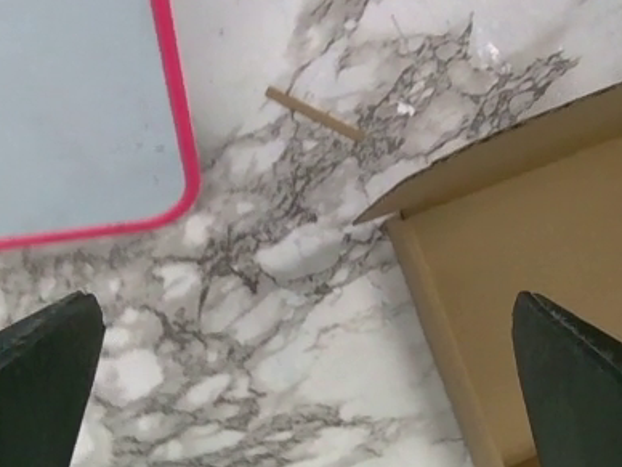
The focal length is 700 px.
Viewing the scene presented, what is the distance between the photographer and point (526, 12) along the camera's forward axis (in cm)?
33.6

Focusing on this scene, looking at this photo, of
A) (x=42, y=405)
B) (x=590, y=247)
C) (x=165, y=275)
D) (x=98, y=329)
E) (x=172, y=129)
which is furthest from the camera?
(x=590, y=247)

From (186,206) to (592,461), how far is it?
0.665ft

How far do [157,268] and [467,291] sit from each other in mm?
143

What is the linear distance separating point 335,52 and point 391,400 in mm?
164

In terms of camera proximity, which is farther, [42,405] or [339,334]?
[339,334]

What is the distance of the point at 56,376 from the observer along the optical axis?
127mm

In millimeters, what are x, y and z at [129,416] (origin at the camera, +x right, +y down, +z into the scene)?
(-80, 80, 309)

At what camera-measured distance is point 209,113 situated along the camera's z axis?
0.317m

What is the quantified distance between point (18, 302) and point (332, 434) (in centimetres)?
15.0

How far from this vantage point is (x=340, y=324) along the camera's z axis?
32.1 cm

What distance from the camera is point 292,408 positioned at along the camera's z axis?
0.317 metres

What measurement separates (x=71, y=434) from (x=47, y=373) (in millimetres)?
17

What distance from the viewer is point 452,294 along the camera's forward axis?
325 millimetres

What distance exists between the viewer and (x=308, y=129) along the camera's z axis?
1.058 ft

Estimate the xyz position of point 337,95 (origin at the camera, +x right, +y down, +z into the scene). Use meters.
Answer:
(0.013, -0.065, 0.324)

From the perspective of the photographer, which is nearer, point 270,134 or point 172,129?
point 172,129

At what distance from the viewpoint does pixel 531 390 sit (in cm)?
13.5

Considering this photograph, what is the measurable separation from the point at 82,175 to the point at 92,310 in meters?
0.125

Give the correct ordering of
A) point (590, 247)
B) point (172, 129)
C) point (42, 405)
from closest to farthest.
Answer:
point (42, 405)
point (172, 129)
point (590, 247)

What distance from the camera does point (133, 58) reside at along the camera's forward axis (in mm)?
227

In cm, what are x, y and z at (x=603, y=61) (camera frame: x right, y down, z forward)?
(14.7, -8.6, 34.0)

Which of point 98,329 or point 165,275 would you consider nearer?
point 98,329
